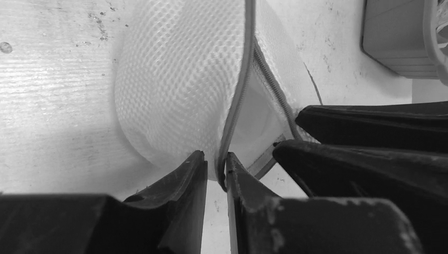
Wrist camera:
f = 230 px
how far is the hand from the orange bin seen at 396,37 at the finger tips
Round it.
It's 37 cm.

